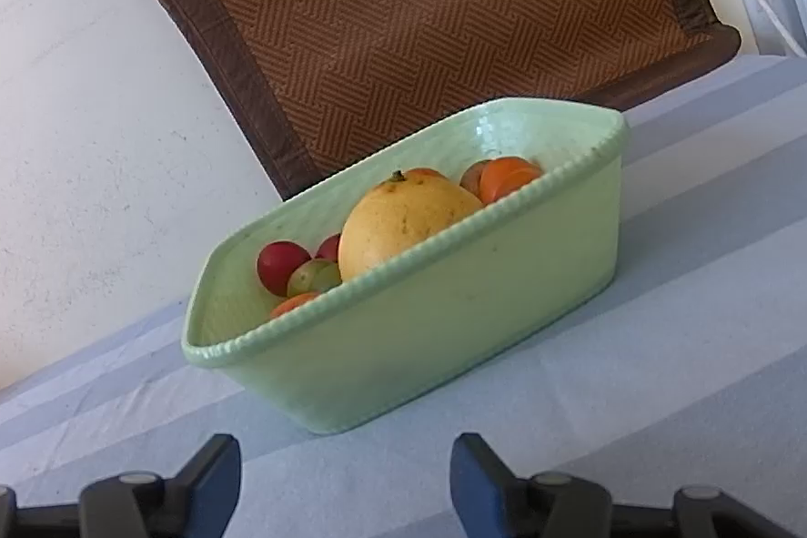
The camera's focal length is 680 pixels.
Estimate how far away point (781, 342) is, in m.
0.161
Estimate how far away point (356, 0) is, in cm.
47.1
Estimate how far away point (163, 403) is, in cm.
35.1
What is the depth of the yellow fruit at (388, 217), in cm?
25.5
